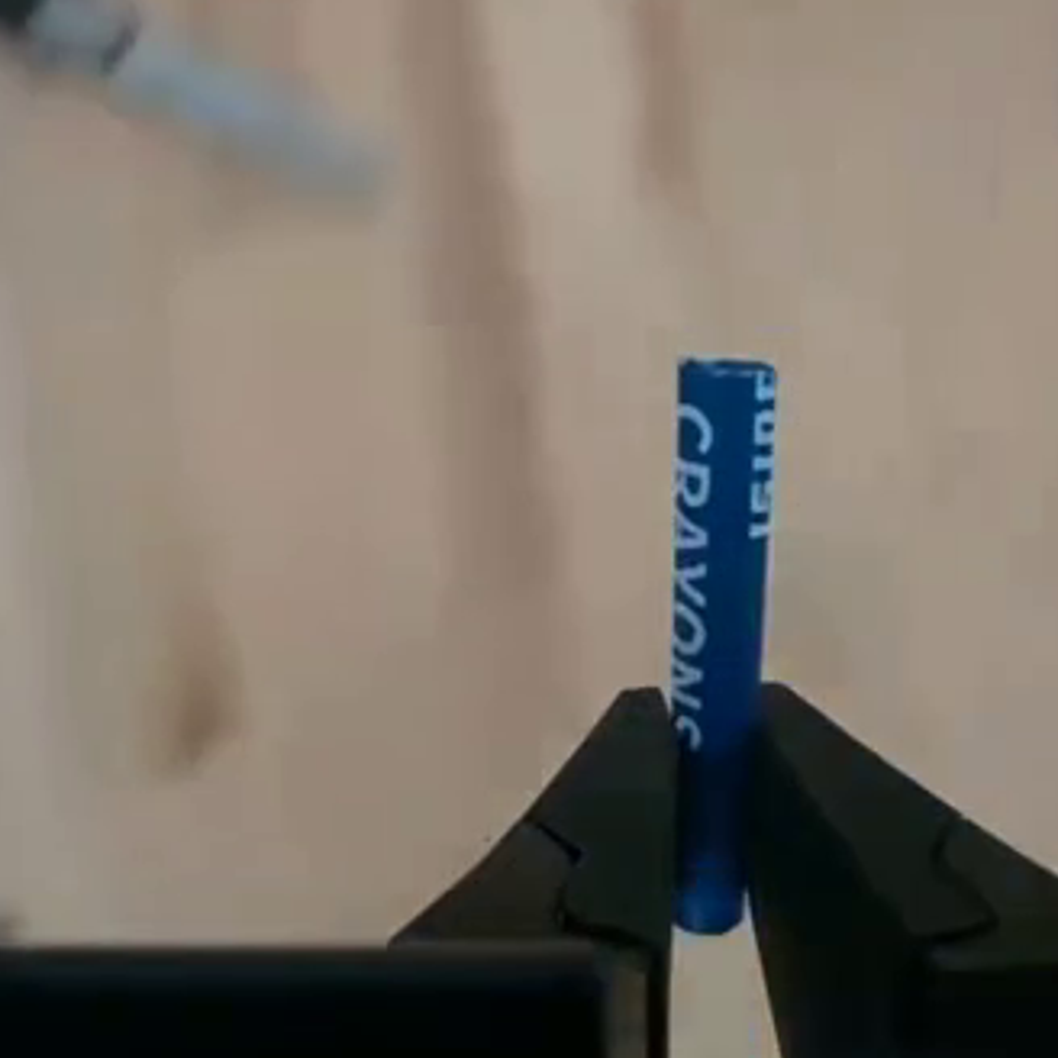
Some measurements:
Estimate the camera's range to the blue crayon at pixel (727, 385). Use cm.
8.4 cm

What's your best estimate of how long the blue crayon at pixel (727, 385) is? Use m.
0.051 m

